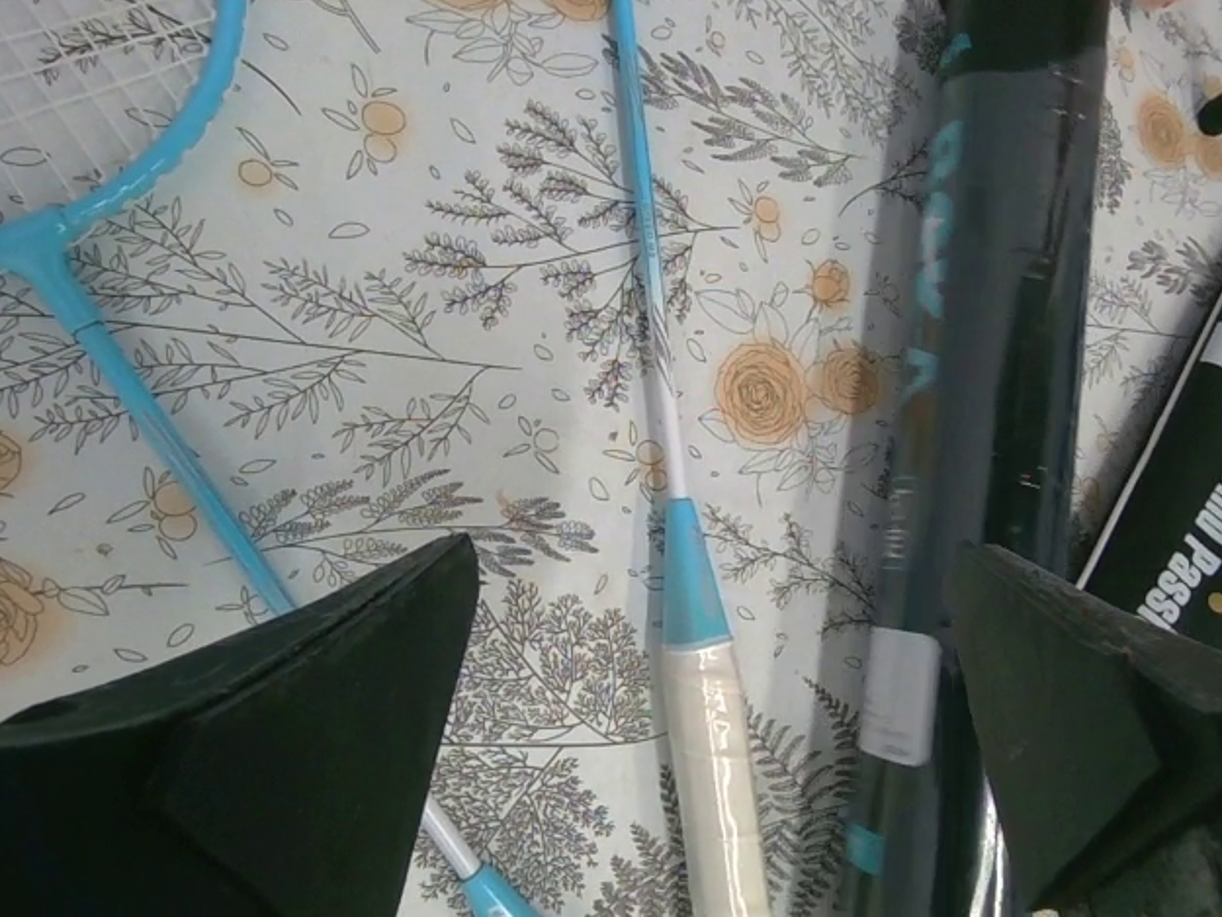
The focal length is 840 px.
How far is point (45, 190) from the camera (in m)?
0.223
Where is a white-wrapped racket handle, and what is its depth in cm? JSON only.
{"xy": [698, 671], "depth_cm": 26.5}
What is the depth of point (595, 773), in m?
0.278
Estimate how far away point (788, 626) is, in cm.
31.4
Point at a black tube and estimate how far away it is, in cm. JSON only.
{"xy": [986, 427], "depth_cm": 29.8}
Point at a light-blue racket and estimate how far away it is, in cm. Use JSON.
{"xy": [59, 75], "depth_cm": 22.6}
